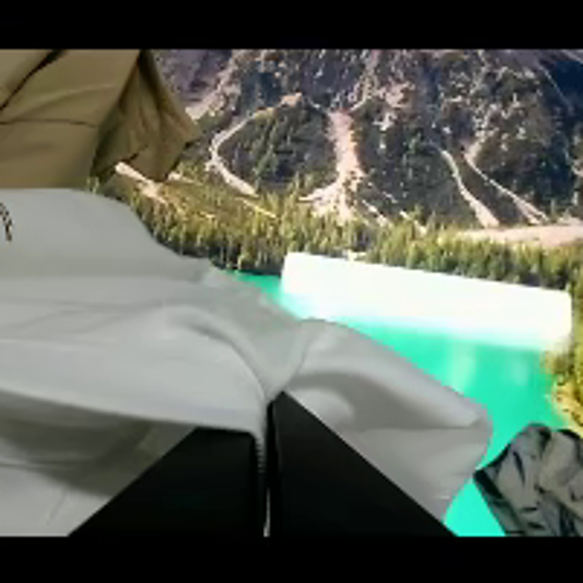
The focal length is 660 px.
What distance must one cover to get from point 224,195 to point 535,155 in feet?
1.016

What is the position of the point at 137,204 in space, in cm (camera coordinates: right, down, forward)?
(-15.2, -8.6, 65.9)

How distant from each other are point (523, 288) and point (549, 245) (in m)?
0.052

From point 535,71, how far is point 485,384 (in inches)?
13.27

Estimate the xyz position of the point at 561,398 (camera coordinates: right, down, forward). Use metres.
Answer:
(0.238, 0.095, 0.598)

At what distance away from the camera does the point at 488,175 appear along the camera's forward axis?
67.4 cm

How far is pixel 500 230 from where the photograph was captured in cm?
65.5

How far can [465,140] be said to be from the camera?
687mm

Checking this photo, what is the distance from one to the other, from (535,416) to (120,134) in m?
0.466

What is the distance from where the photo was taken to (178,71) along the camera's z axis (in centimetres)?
69.8

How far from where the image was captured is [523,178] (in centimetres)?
67.4

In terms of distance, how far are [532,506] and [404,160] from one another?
13.51 inches

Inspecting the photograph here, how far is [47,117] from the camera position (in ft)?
1.915

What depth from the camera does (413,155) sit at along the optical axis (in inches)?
26.79

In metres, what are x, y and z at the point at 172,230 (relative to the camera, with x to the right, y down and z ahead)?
(-0.117, -0.060, 0.652)

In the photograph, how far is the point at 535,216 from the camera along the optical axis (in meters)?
0.660

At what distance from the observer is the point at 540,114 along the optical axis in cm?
69.8

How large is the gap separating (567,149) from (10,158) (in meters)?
0.528
